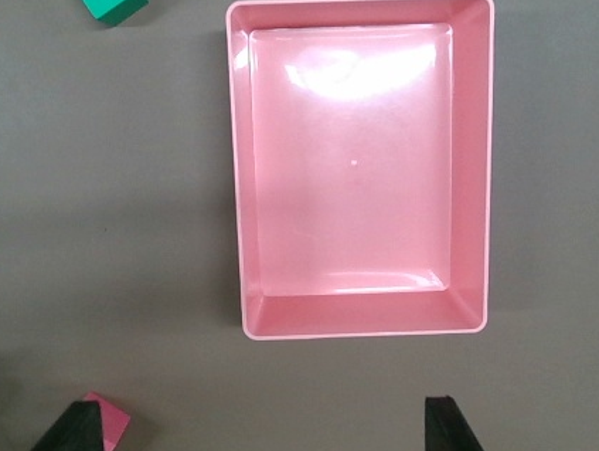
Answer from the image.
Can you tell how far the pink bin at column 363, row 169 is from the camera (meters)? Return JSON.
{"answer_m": 0.614}
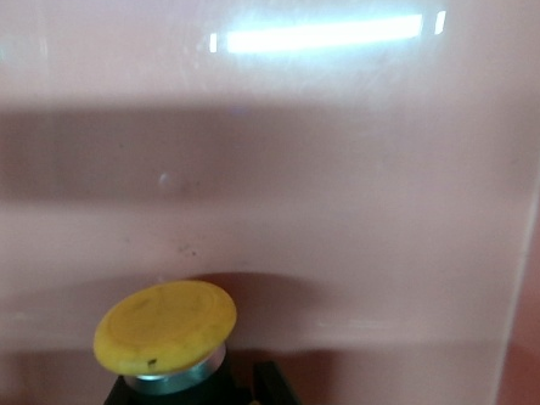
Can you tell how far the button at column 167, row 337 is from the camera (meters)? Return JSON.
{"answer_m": 0.124}
